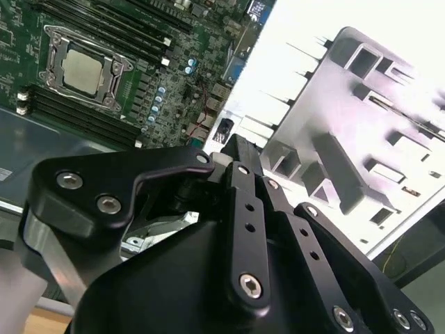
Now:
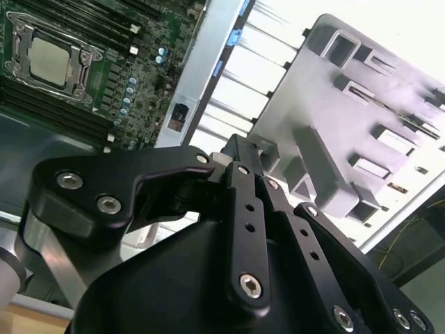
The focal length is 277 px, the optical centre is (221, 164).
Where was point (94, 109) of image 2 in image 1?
[122, 117]
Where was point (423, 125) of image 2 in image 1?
[439, 132]
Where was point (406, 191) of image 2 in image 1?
[419, 195]
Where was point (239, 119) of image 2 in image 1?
[260, 125]
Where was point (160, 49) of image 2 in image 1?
[190, 60]
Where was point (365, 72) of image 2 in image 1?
[385, 83]
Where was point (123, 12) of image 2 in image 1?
[155, 26]
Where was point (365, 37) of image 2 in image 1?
[385, 49]
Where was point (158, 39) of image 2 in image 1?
[187, 50]
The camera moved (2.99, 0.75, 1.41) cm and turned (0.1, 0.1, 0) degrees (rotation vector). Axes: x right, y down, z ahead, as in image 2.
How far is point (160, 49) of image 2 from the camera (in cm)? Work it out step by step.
In image 1: (190, 60)
Lens distortion: small
Without the rotation = (190, 60) rotated by (-0.1, -0.1, 0) degrees = (190, 61)
Shift in x = 190 - 160 = 30 px
Pixels from centre = 190 - 221 = -31 px
Depth = (focal length × move right - pixels from centre × move ahead) / shift = (277 × 2.99 - (-31) × 1.41) / 30 = (828.23 - (-43.71)) / 30 = 871.94 / 30 = 29.1 cm
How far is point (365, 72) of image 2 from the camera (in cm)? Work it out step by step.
In image 1: (385, 83)
Lens distortion: small
Without the rotation = (385, 83) rotated by (-0.1, -0.1, 0) degrees = (384, 84)
Shift in x = 384 - 365 = 19 px
Pixels from centre = 384 - 221 = 163 px
Depth = (focal length × move right - pixels from centre × move ahead) / shift = (277 × 2.99 - 163 × 1.41) / 19 = (828.23 - 229.83) / 19 = 598.4 / 19 = 31.5 cm
